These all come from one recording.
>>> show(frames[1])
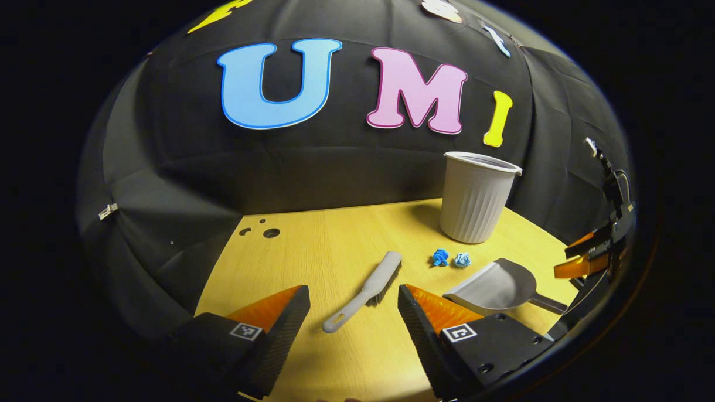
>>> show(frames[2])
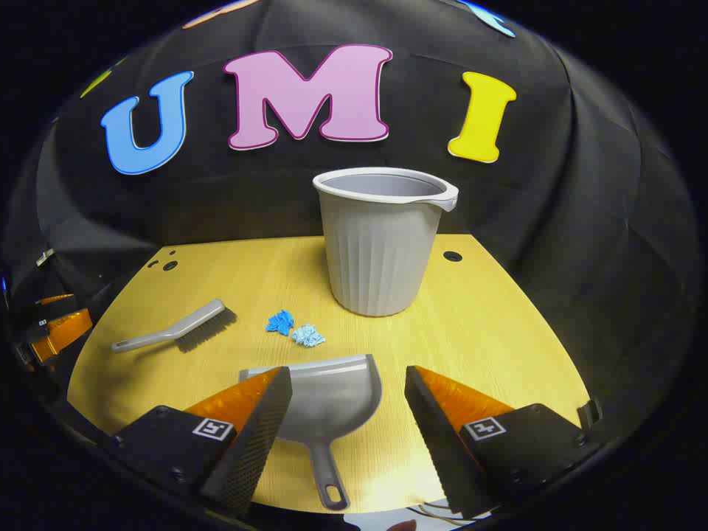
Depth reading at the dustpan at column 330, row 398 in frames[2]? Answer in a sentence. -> The z-distance from the camera to the dustpan at column 330, row 398 in frames[2] is 282 millimeters.
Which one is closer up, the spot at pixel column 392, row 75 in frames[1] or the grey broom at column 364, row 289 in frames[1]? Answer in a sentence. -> In the comparison between the spot at pixel column 392, row 75 in frames[1] and the grey broom at column 364, row 289 in frames[1], the closer to the camera is the grey broom at column 364, row 289 in frames[1].
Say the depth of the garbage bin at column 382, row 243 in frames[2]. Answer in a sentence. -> The distance between the camera and the garbage bin at column 382, row 243 in frames[2] comes out to 332 millimeters.
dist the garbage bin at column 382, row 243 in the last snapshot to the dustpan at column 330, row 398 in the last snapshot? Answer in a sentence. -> The distance from the garbage bin at column 382, row 243 in the last snapshot to the dustpan at column 330, row 398 in the last snapshot is 262 millimeters.
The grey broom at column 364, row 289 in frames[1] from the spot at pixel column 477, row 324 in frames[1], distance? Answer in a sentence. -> The distance of the grey broom at column 364, row 289 in frames[1] from the spot at pixel column 477, row 324 in frames[1] is about 263 millimeters.
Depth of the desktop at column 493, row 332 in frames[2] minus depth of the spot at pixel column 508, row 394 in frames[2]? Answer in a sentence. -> The desktop at column 493, row 332 in frames[2] is more remote from the camera than the spot at pixel column 508, row 394 in frames[2] by 119 millimeters.
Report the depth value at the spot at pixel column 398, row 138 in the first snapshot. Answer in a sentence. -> The image puts the spot at pixel column 398, row 138 in the first snapshot at a depth of 573 millimeters.
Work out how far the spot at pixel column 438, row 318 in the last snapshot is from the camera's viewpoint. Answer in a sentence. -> Seen from the camera, the spot at pixel column 438, row 318 in the last snapshot lies at a depth of 418 millimeters.
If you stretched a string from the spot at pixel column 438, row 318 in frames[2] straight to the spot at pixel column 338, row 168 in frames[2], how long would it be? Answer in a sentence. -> Measured point to point, the spot at pixel column 438, row 318 in frames[2] and the spot at pixel column 338, row 168 in frames[2] are 464 millimeters apart.
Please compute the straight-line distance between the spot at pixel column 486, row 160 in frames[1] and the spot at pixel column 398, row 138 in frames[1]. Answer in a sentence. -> distance from the spot at pixel column 486, row 160 in frames[1] to the spot at pixel column 398, row 138 in frames[1] is roughly 334 millimeters
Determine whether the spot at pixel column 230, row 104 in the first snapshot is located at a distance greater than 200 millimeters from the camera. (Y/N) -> Y
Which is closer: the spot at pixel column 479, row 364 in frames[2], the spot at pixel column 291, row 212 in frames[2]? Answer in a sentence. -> Comparing how far the spot at pixel column 479, row 364 in frames[2] and the spot at pixel column 291, row 212 in frames[2] are from the camera, the nearer is the spot at pixel column 479, row 364 in frames[2].
